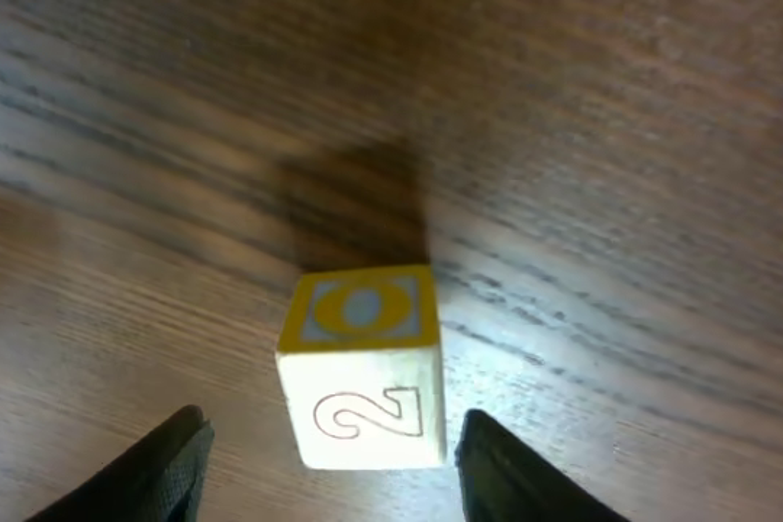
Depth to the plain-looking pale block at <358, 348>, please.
0.083 meters
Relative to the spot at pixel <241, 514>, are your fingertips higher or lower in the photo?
higher
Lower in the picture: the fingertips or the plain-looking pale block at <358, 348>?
the fingertips
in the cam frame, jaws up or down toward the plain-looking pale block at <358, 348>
up
